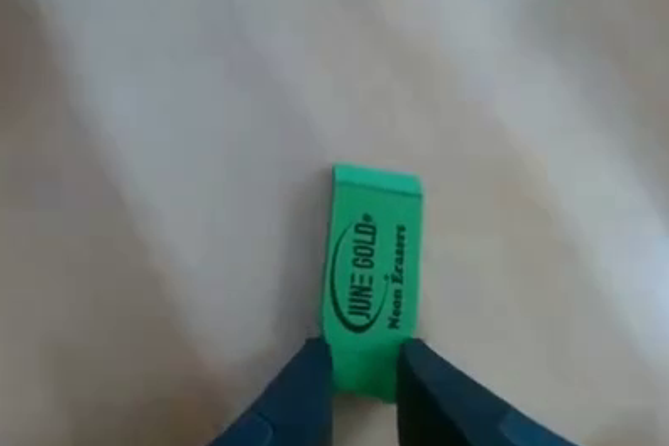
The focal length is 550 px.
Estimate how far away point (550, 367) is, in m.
0.119
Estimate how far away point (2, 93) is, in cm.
11.3
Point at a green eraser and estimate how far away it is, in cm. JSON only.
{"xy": [374, 278], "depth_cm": 11.0}
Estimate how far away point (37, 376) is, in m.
0.103
